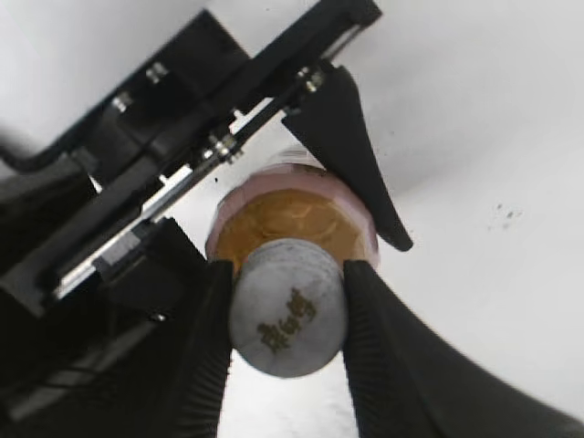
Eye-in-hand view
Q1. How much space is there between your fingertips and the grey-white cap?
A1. 1.9 cm

